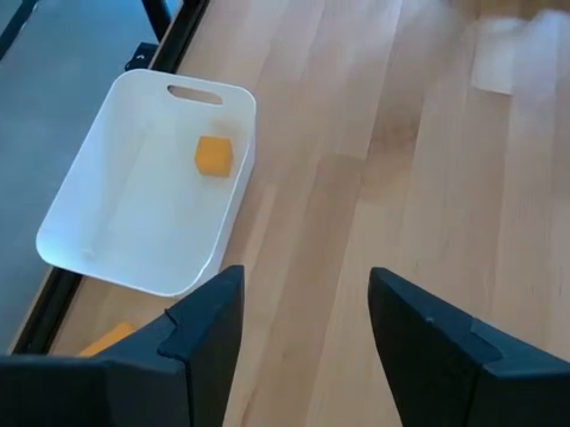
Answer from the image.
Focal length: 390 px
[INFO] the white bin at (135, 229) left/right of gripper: left
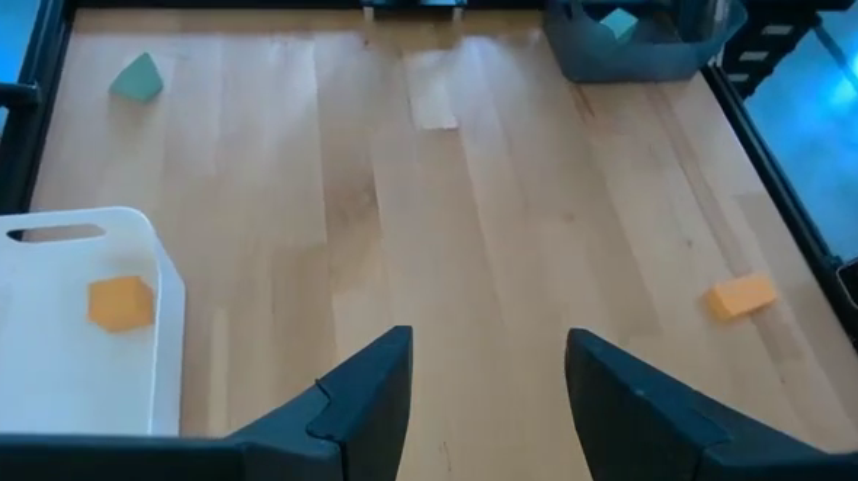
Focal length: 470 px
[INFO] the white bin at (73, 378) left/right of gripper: left
